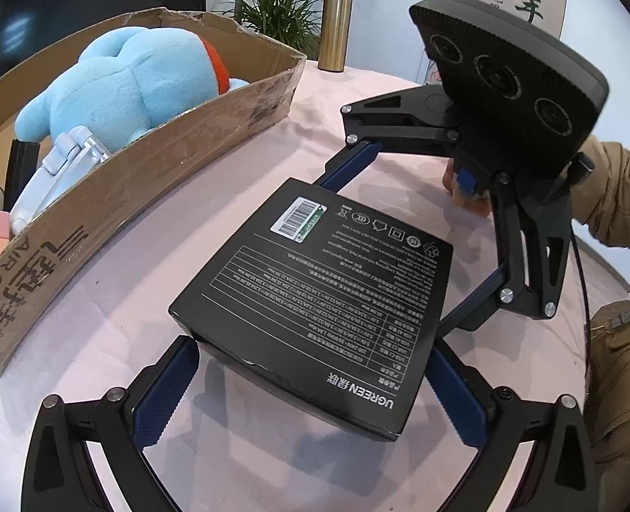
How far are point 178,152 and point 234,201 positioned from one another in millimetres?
60

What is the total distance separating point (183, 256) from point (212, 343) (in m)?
0.089

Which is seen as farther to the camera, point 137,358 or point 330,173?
point 330,173

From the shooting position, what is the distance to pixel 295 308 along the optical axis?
0.108 m

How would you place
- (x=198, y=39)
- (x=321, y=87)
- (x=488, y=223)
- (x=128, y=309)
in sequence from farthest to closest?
(x=321, y=87) → (x=488, y=223) → (x=198, y=39) → (x=128, y=309)

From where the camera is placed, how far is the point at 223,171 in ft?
0.733

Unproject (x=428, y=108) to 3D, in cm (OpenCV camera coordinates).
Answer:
(7.9, -10.2, 15.1)

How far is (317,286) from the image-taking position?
0.116m

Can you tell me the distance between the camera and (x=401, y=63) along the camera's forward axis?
4.428 feet

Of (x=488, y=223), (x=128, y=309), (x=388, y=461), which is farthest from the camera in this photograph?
(x=488, y=223)

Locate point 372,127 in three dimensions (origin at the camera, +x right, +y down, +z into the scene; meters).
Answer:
(0.040, -0.088, 0.163)

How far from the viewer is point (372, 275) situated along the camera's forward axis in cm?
12.2

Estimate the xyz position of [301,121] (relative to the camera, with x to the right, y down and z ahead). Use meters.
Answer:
(-0.016, -0.168, 0.300)

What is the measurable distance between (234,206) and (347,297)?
0.125 metres

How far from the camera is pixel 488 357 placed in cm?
13.7

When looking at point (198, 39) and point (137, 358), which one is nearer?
point (137, 358)

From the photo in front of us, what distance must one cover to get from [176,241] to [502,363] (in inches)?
9.52

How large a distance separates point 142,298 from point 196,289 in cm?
6.6

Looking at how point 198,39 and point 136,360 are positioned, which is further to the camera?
point 198,39

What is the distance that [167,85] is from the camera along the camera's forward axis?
0.163 meters

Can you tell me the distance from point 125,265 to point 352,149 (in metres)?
0.178

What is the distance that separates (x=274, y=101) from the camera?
243mm

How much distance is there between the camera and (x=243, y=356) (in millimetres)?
95
